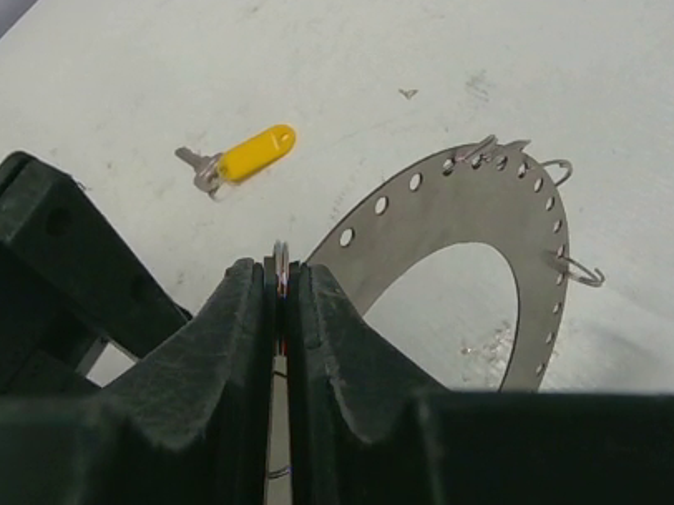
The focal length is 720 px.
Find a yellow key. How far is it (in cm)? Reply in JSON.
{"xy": [263, 147], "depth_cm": 40.8}
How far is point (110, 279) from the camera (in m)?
0.18
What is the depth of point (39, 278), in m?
0.18
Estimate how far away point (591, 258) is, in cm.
28.2
